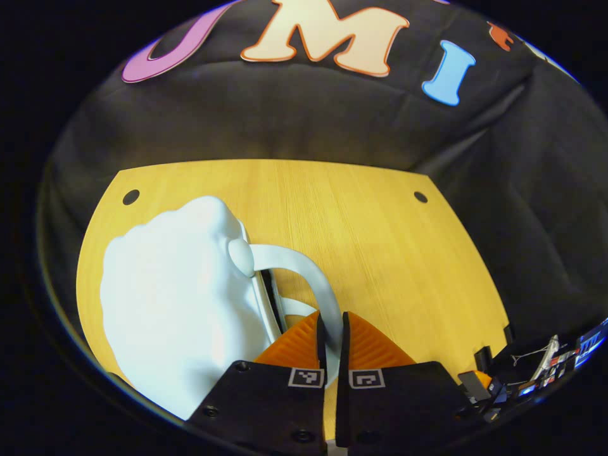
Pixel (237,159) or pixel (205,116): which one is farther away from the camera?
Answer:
pixel (237,159)
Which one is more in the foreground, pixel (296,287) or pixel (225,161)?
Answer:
pixel (296,287)
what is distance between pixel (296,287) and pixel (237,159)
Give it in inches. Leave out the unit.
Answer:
15.7
